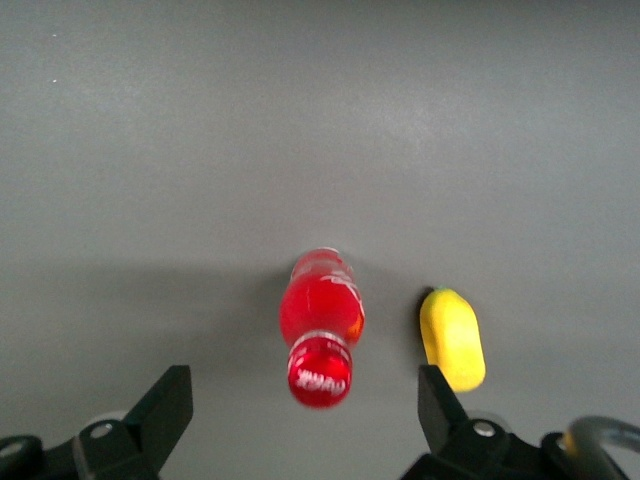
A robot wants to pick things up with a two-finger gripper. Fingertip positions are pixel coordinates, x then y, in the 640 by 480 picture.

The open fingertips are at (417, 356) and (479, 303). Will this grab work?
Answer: Yes

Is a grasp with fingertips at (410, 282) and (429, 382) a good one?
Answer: No

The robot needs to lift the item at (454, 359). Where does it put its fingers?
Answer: [[413, 341], [482, 329]]

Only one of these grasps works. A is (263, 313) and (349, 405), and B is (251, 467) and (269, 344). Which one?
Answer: A

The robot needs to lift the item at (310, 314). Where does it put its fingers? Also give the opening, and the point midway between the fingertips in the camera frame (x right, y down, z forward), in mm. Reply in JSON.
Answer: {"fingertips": [[268, 336], [373, 336]], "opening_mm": 50, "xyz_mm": [-2, 46, 183]}

